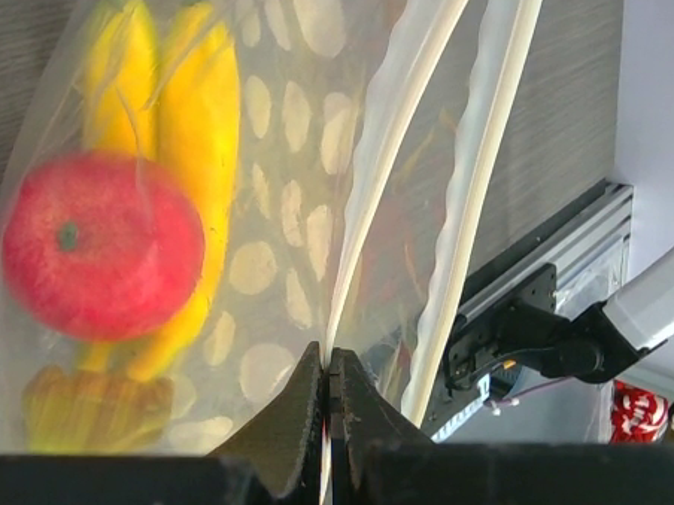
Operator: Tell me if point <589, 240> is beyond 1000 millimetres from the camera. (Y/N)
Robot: N.
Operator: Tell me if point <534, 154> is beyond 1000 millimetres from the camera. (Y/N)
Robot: N.
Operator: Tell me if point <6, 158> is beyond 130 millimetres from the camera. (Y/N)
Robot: Y.
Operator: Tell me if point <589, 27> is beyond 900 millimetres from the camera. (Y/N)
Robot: N.
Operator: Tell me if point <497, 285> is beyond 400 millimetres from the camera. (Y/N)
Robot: Y.
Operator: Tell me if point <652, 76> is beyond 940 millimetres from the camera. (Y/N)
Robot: N.
